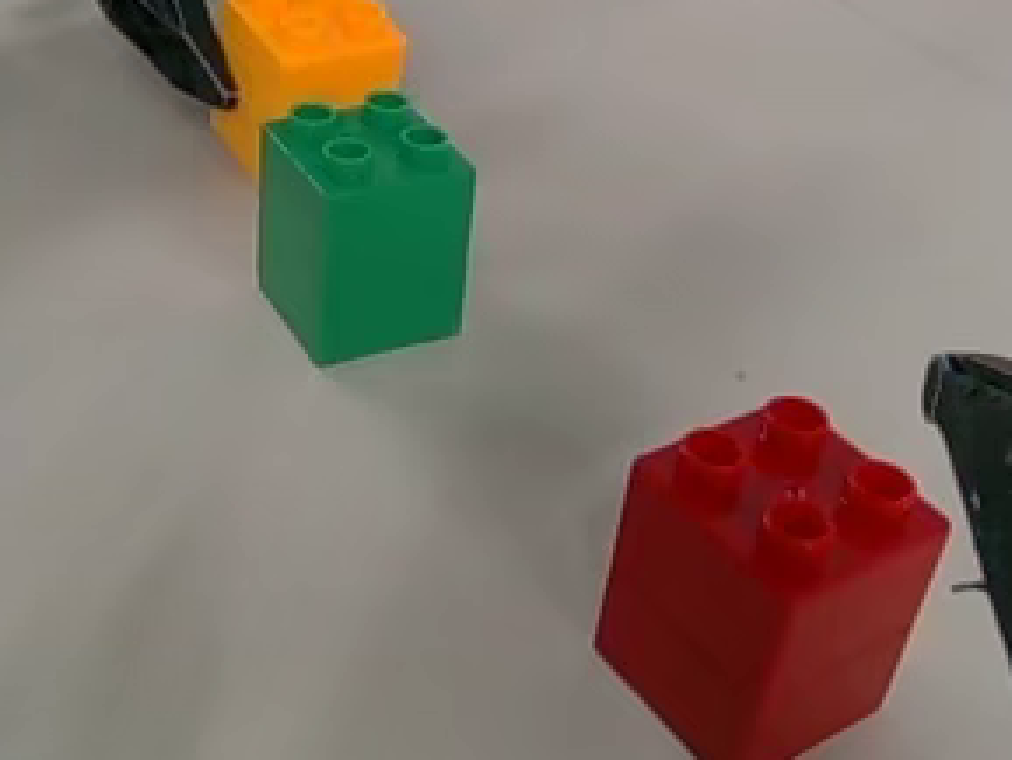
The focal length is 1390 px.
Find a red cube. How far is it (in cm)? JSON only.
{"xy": [775, 551], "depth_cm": 17.6}
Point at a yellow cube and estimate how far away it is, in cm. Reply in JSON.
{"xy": [306, 36], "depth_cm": 29.4}
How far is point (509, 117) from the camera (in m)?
0.362
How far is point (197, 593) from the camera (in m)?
0.218
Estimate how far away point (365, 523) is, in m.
0.233
